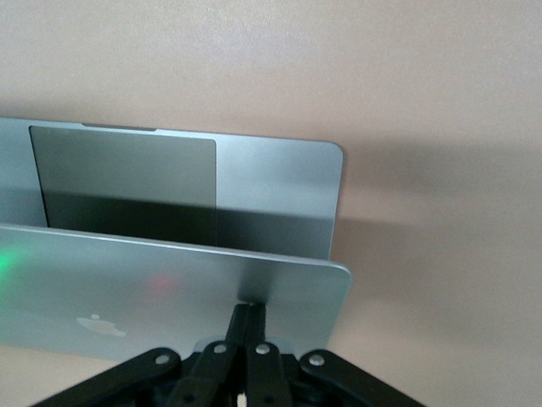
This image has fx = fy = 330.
Say the depth of point <45, 370>.
32 cm.
How far away from the viewer does point <90, 200> sit?
24 cm.
Tell me the distance from the camera to point <287, 43>.
20 cm.
I need to know: is point <495, 148> over 12 cm from the camera?
Yes.
Point <384, 149> is how far from the camera?
22 cm.
In this picture, how far from the camera is point <185, 125>?
22 cm.
Compute the depth of point <221, 36> in camera coordinates.
20 cm.
